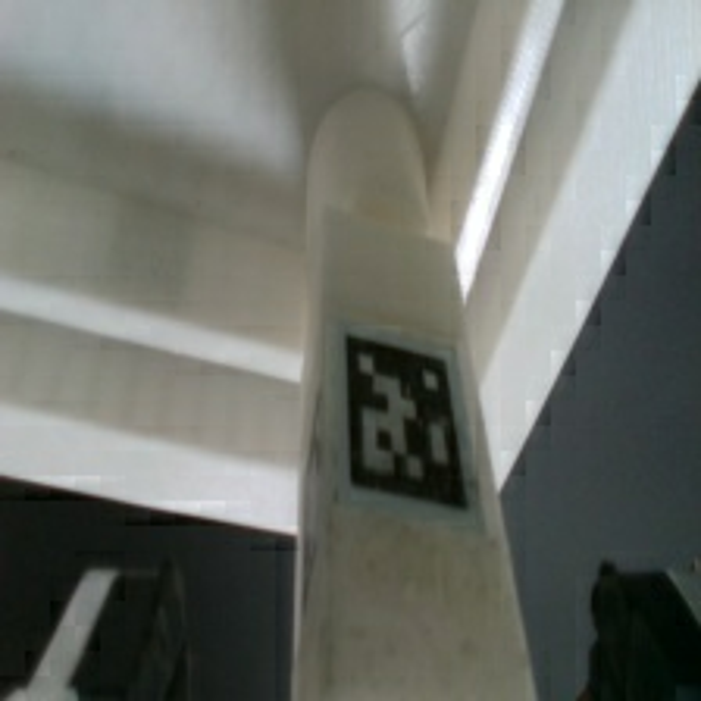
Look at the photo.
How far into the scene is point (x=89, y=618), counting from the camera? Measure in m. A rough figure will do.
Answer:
0.07 meters.
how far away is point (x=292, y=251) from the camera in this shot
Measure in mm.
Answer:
140 millimeters.
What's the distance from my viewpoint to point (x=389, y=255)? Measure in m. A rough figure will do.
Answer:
0.10 meters.
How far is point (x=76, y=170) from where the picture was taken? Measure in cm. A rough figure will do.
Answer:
13 centimeters.
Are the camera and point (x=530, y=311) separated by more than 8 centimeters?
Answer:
Yes.
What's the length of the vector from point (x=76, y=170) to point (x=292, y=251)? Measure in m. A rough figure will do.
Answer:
0.06 meters.
